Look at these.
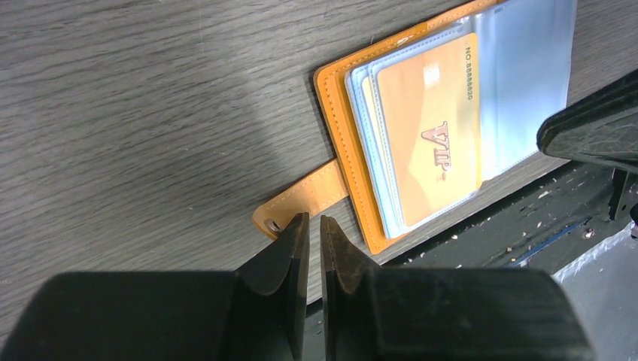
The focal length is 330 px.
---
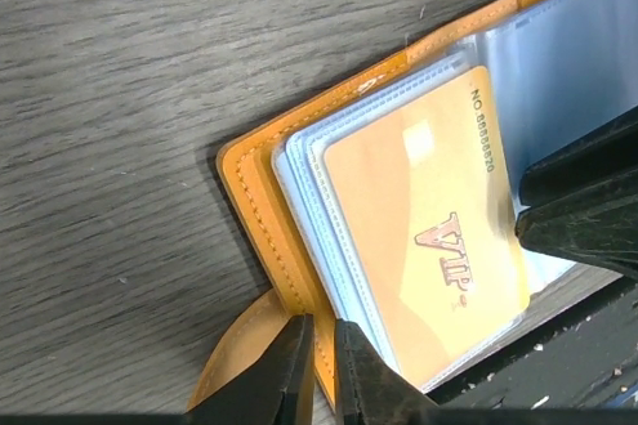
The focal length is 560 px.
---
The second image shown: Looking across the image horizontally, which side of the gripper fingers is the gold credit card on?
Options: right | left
right
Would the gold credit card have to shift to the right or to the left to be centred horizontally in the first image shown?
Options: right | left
left
